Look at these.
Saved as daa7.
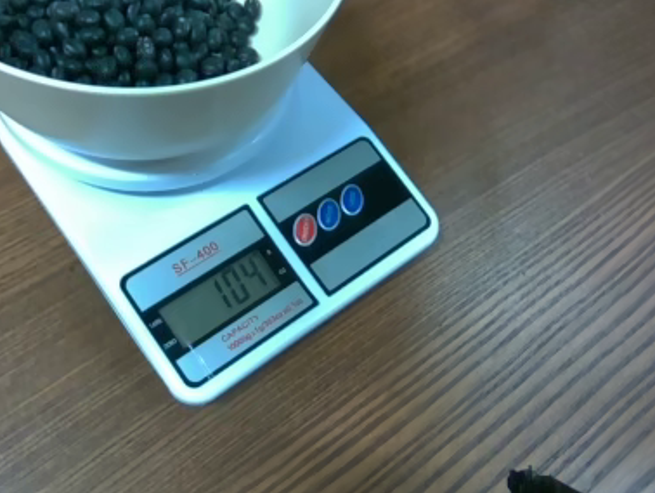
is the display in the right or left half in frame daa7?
left
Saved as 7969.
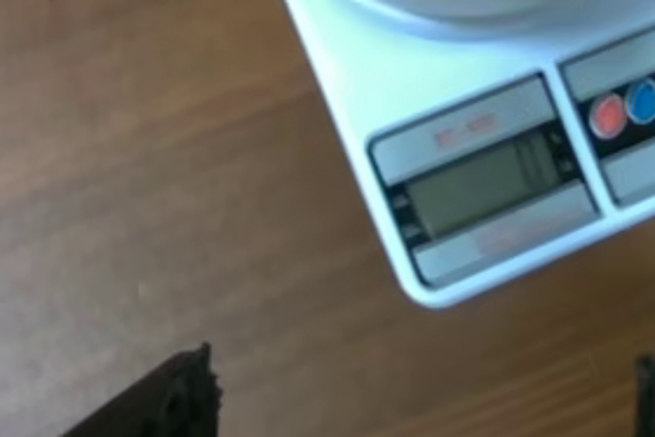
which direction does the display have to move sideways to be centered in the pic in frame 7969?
left
